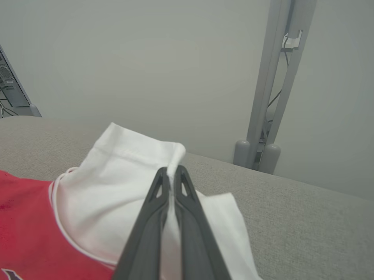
Q1. Not the pixel distance, the real one: how far is the wall at (154, 58) from the grey metal post at (270, 85)? Use a full sentence.
A1. A string stretched from the wall at (154, 58) to the grey metal post at (270, 85) would measure 310 millimeters.

Q2. Not the pixel distance, the real one: how far is the spot at pixel (267, 235) from the spot at pixel (203, 149)? Use a full sentence.
A2. Taking depth into account, the spot at pixel (267, 235) and the spot at pixel (203, 149) are 422 millimeters apart.

Q3. I'd like the distance from the camera to the spot at pixel (203, 149). Use a full sentence.
A3. The scene depth at the spot at pixel (203, 149) is 617 millimeters.

Q4. Are the camera and the wall at (154, 58) more than 950 millimeters apart? Answer yes or no.
A4. no

